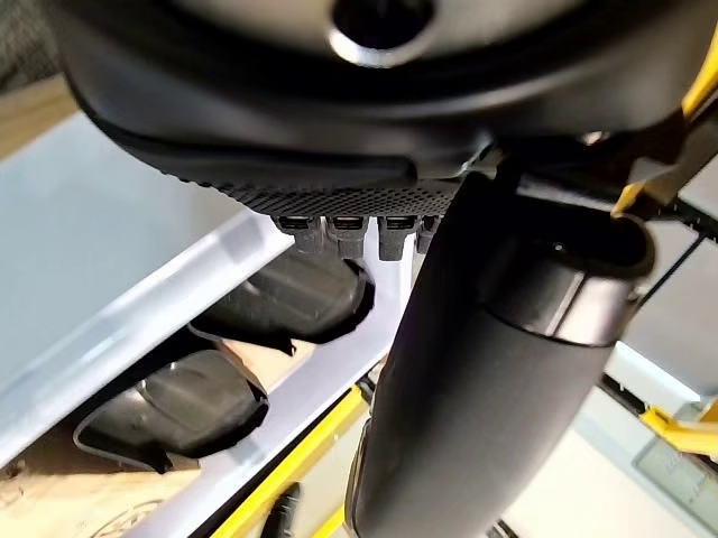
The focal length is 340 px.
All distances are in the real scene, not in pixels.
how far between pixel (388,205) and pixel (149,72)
5.6 cm

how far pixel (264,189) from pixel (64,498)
36.6 cm

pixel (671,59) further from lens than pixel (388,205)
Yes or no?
No

